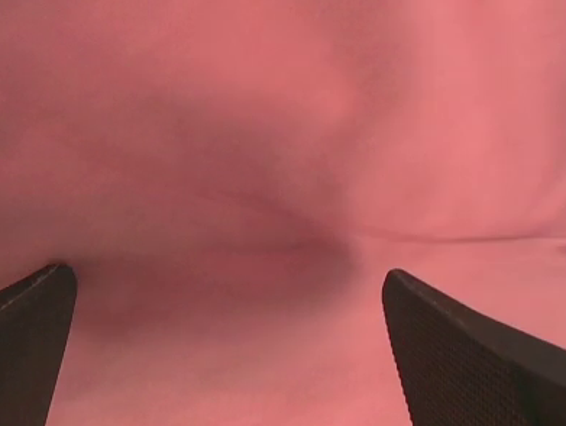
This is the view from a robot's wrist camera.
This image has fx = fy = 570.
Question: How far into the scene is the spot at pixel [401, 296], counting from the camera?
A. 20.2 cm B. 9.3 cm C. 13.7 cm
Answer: C.

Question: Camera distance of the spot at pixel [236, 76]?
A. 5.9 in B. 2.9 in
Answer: A.

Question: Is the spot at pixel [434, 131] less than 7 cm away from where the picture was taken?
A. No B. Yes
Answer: A.

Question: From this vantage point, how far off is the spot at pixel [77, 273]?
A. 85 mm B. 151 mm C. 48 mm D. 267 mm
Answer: B.

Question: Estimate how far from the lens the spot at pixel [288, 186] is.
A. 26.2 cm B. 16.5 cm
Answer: B.

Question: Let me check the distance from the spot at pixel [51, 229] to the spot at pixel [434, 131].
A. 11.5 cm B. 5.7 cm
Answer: A.

